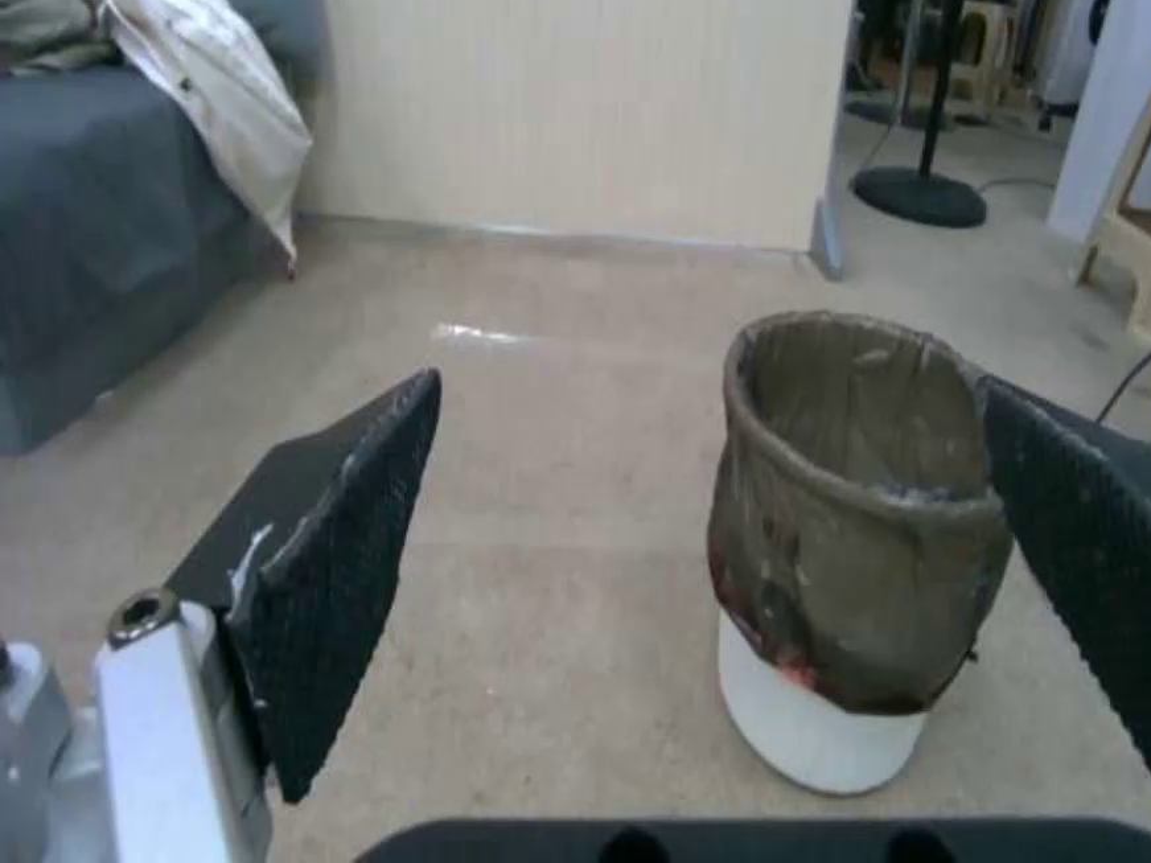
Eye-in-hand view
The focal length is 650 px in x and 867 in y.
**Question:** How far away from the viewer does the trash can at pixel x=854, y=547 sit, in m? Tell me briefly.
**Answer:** Somewhere near 0.444 m.

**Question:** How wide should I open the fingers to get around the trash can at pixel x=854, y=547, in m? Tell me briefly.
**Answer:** roughly 0.220 m

